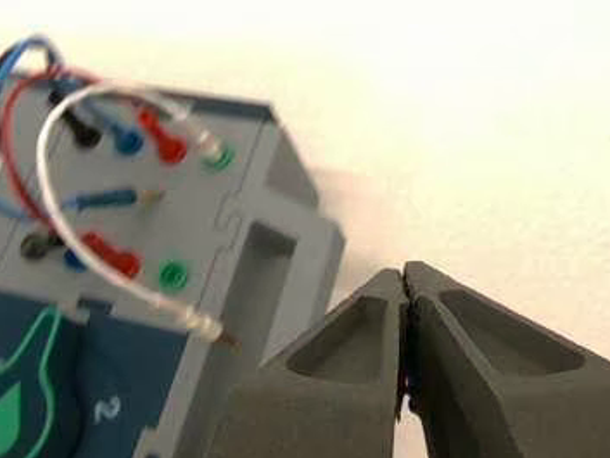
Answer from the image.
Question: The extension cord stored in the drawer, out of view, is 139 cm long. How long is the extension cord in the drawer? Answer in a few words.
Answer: 139 cm long

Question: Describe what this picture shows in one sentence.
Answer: A robot gripper points toward a light surface beside a grey board with red, blue, green and black connectors, with white, red and blue cables looping over it.

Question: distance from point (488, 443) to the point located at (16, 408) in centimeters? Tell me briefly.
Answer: About 23.9 cm, straight-line.

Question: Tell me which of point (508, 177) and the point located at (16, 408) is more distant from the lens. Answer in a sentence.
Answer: Point (508, 177) is deeper.

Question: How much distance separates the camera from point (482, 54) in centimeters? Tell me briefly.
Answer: Looks like 41.6 cm.

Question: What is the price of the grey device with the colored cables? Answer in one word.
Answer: Unknown

